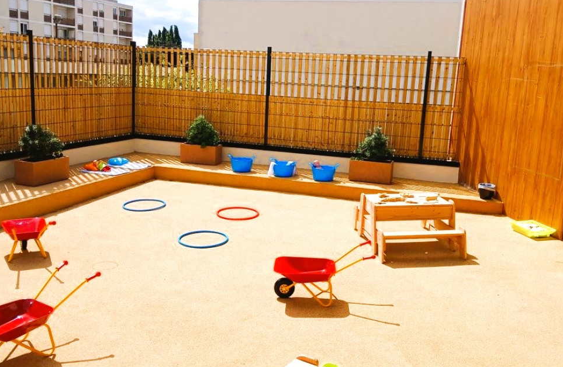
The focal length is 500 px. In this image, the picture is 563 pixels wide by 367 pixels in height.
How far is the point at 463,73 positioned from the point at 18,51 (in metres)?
8.68

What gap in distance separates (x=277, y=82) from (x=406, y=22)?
1102 cm

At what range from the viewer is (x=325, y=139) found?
11.4 meters

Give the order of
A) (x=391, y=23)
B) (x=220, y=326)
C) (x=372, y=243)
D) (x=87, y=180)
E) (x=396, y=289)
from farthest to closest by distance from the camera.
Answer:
(x=391, y=23) > (x=87, y=180) > (x=372, y=243) > (x=396, y=289) > (x=220, y=326)

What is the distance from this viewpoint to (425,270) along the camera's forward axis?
250 inches

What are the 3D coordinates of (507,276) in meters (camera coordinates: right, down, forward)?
(2.89, 1.18, 6.23)

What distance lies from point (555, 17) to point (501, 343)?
5.54 meters

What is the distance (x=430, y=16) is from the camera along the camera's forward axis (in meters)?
20.1

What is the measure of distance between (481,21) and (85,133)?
8633mm

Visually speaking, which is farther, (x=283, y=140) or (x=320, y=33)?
(x=320, y=33)

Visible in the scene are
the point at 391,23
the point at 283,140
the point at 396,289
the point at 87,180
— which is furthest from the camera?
the point at 391,23

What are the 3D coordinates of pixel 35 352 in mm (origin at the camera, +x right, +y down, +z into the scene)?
(-1954, 1343, 4065)

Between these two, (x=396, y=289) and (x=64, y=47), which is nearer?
(x=396, y=289)

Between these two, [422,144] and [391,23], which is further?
[391,23]

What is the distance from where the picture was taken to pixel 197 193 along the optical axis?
9898 millimetres

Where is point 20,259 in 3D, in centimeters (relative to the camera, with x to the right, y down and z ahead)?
(-319, 92, 623)

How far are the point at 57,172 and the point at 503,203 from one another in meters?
8.17

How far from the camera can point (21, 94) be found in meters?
9.24

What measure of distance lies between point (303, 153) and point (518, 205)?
484 cm

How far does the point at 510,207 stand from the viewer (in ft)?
29.0

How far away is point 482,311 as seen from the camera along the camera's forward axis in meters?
5.21

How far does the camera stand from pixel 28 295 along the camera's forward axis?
17.2ft

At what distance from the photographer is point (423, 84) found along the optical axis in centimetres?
1077
